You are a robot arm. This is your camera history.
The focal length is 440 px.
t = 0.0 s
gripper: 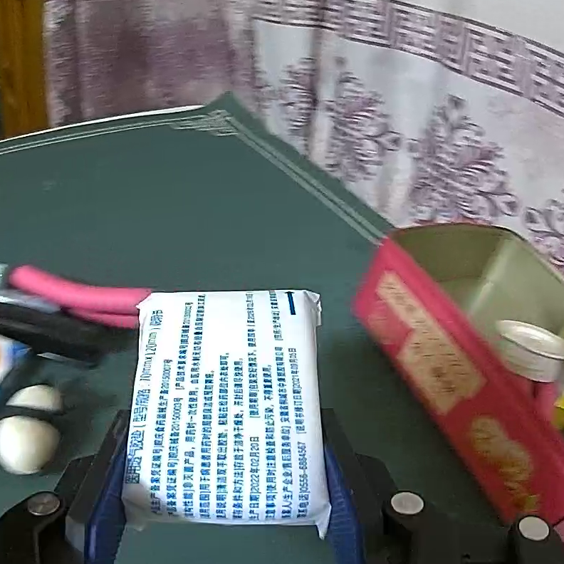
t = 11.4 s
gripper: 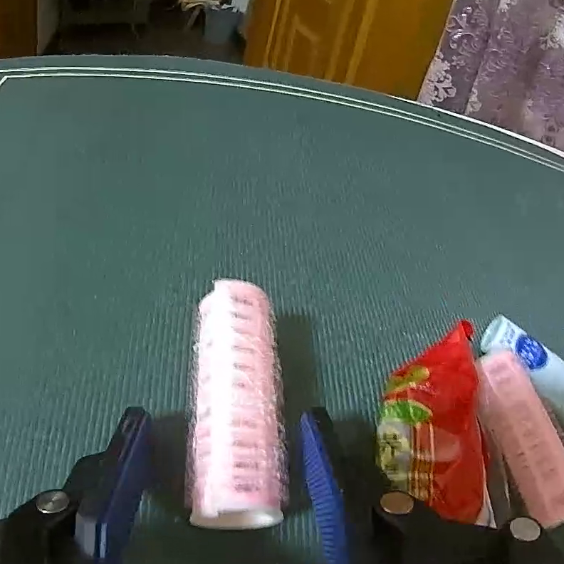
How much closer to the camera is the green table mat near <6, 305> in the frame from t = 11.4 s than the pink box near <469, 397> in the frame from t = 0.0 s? 5.7 cm
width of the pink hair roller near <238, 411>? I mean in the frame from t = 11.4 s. 2.5 cm
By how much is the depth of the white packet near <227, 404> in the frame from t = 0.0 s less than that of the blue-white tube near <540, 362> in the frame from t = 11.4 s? 4.3 cm
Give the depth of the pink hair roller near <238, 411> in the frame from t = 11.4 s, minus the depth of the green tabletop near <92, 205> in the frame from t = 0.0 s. -27.2 cm
